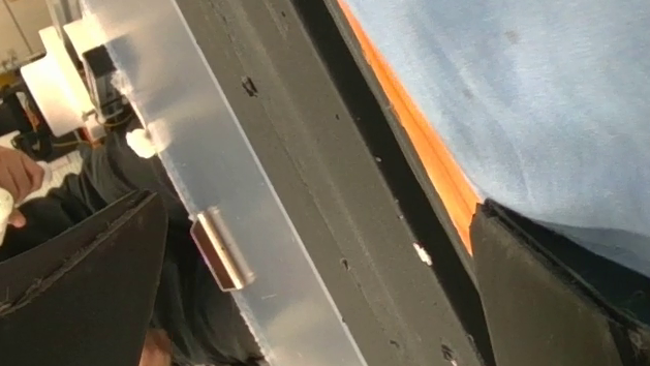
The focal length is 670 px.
Q1. which is nearer, pixel x=481, y=9 or pixel x=114, y=65
Tell me briefly.
A1. Of pixel x=481, y=9 and pixel x=114, y=65, the camera is closer to pixel x=481, y=9.

Q2. camera to pixel x=264, y=338 distance pls
Roughly is fine. Tell me briefly.
A2. Looking through the camera, pixel x=264, y=338 is about 0.65 meters away.

Q3. Pixel x=481, y=9 is how far from pixel x=117, y=343? Roughly is fine. Tell me briefly.
A3. From pixel x=117, y=343 to pixel x=481, y=9 it is 0.09 meters.

